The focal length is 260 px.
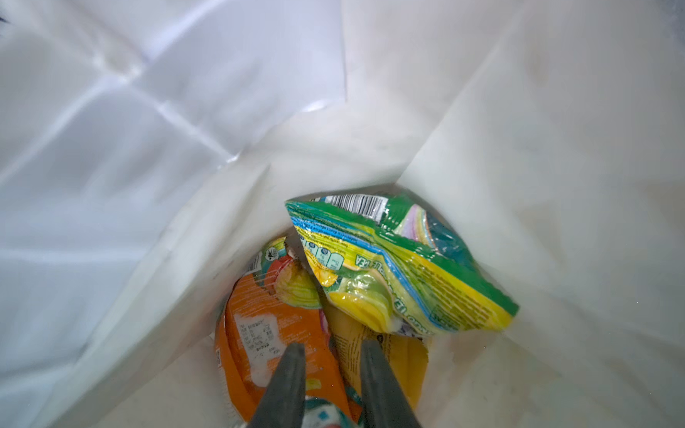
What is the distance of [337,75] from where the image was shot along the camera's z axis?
61mm

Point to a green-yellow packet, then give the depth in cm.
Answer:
(402, 272), 14.8 cm

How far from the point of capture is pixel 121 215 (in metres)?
0.060

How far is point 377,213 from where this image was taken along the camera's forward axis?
0.488 ft

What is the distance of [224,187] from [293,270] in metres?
0.113

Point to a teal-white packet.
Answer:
[326, 423]

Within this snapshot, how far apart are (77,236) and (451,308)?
13.7cm

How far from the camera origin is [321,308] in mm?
186

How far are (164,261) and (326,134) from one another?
66 millimetres

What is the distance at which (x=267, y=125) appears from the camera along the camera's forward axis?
2.71 inches

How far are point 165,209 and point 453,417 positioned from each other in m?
0.181

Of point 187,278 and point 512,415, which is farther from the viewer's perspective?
point 512,415

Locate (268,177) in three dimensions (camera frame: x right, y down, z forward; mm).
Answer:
(-29, -13, 98)

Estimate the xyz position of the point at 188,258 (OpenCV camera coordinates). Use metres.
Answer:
(-0.056, 0.015, 0.092)

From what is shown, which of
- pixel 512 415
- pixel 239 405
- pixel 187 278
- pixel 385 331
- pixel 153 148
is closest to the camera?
pixel 153 148

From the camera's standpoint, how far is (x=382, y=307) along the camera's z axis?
15.8 cm

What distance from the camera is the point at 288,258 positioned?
0.185 metres

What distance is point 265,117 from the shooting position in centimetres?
6.6

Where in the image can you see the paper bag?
[530, 177]

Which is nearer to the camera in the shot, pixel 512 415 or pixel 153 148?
pixel 153 148

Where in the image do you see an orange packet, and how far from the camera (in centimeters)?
[274,337], 18.9 centimeters
